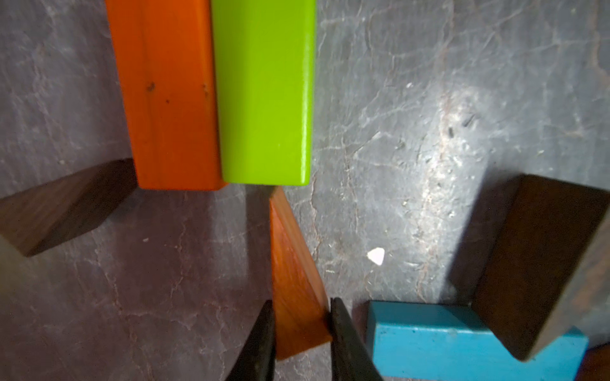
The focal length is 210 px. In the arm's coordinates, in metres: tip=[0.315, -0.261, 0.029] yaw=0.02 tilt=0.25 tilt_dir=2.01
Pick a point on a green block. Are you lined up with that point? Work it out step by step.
Green block: pixel (267, 95)
Where the gripper would land: (303, 310)
Offset right in the picture ~ -0.009 m
Offset up in the picture ~ 0.082 m
Picture right, in the arm's axes = (cos(yaw), sin(yaw)) = (cos(0.02), sin(0.02)) = (1.000, 0.020)
Picture up, in the arm's axes = (-sin(yaw), cos(yaw)) = (-0.020, 1.000)
Move = offset right * picture right + offset up * picture up = -0.009 * (1.000, 0.020) + 0.082 * (-0.020, 1.000) = (-0.011, 0.082) m
Goal = tip + move = (0.315, -0.261) + (-0.011, 0.082) = (0.304, -0.179) m
Length of the move = sqrt((-0.011)**2 + 0.082**2) = 0.083 m
Lined up (within 0.02 m)? 0.083 >= 0.02, so no
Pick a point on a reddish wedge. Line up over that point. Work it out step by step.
Reddish wedge: pixel (294, 280)
Where the gripper would land: (303, 310)
Offset right in the picture ~ -0.002 m
Offset up in the picture ~ 0.024 m
Picture right, in the arm's axes = (cos(yaw), sin(yaw)) = (cos(0.02), sin(0.02)) = (1.000, 0.020)
Picture up, in the arm's axes = (-sin(yaw), cos(yaw)) = (-0.020, 1.000)
Move = offset right * picture right + offset up * picture up = -0.002 * (1.000, 0.020) + 0.024 * (-0.020, 1.000) = (-0.002, 0.024) m
Goal = tip + move = (0.315, -0.261) + (-0.002, 0.024) = (0.313, -0.237) m
Length of the move = sqrt((-0.002)**2 + 0.024**2) = 0.024 m
Already lined up (within 0.02 m)? 0.024 >= 0.02, so no
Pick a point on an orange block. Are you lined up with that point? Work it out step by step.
Orange block: pixel (168, 98)
Where the gripper would land: (303, 310)
Offset right in the picture ~ -0.040 m
Offset up in the picture ~ 0.082 m
Picture right, in the arm's axes = (cos(yaw), sin(yaw)) = (cos(0.02), sin(0.02)) = (1.000, 0.020)
Picture up, in the arm's axes = (-sin(yaw), cos(yaw)) = (-0.020, 1.000)
Move = offset right * picture right + offset up * picture up = -0.040 * (1.000, 0.020) + 0.082 * (-0.020, 1.000) = (-0.042, 0.081) m
Goal = tip + move = (0.315, -0.261) + (-0.042, 0.081) = (0.273, -0.180) m
Length of the move = sqrt((-0.042)**2 + 0.081**2) = 0.091 m
Lined up (within 0.02 m)? 0.091 >= 0.02, so no
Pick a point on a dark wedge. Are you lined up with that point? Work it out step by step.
Dark wedge: pixel (66, 204)
Where the gripper would land: (303, 310)
Offset right in the picture ~ -0.087 m
Offset up in the picture ~ 0.048 m
Picture right, in the arm's axes = (cos(yaw), sin(yaw)) = (cos(0.02), sin(0.02)) = (1.000, 0.020)
Picture up, in the arm's axes = (-sin(yaw), cos(yaw)) = (-0.020, 1.000)
Move = offset right * picture right + offset up * picture up = -0.087 * (1.000, 0.020) + 0.048 * (-0.020, 1.000) = (-0.088, 0.046) m
Goal = tip + move = (0.315, -0.261) + (-0.088, 0.046) = (0.227, -0.215) m
Length of the move = sqrt((-0.088)**2 + 0.046**2) = 0.099 m
Lined up (within 0.02 m)? 0.099 >= 0.02, so no
